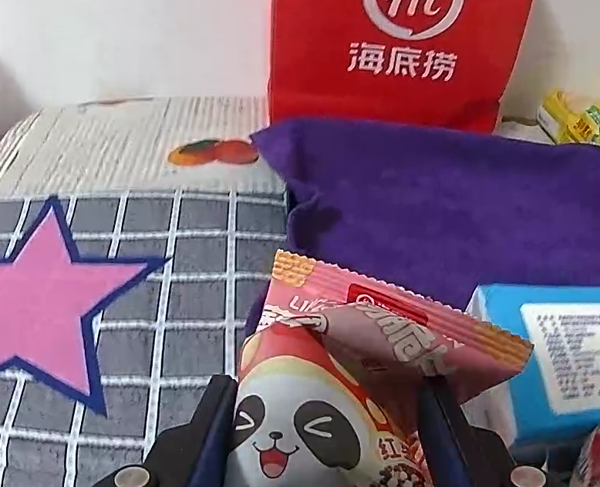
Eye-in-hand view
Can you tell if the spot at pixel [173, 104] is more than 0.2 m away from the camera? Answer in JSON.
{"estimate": true}
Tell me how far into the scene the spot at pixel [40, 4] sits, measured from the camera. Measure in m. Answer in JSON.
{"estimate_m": 0.41}
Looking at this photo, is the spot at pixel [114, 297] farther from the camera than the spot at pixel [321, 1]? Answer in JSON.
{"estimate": false}
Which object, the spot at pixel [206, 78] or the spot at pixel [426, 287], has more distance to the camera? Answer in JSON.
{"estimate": "spot at pixel [206, 78]"}
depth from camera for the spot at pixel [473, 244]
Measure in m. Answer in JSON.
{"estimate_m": 0.34}
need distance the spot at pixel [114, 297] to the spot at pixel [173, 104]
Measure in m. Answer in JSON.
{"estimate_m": 0.27}
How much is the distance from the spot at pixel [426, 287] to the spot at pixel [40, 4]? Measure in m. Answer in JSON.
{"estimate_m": 0.48}
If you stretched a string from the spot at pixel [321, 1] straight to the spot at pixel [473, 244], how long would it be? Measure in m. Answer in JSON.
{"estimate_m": 0.23}
